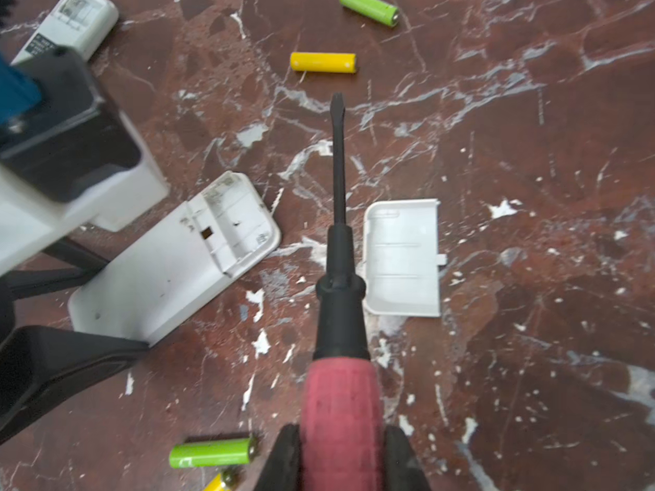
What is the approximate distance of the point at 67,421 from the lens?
0.212 m

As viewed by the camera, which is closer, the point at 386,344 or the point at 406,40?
the point at 386,344

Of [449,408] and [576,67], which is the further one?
[576,67]

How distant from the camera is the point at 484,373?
0.528 ft

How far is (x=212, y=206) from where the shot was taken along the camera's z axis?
209mm

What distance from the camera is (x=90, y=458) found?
203 millimetres

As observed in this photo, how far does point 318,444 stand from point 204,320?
143 millimetres

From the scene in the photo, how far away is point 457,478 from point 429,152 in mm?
150

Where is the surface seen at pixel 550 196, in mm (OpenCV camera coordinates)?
(112, -23, 174)

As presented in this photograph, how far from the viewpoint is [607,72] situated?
0.598ft

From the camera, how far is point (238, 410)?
18.8 centimetres

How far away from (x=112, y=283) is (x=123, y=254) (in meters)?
0.017

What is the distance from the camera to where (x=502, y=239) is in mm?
174

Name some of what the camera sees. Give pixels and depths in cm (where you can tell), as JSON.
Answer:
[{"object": "batteries", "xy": [211, 453], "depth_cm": 17.7}, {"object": "screwdriver", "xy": [341, 261]}]

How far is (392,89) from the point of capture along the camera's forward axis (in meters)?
0.214

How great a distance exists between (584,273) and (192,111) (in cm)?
25.4

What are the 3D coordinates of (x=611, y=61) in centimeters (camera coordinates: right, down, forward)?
(15.2, -9.2, 18.3)
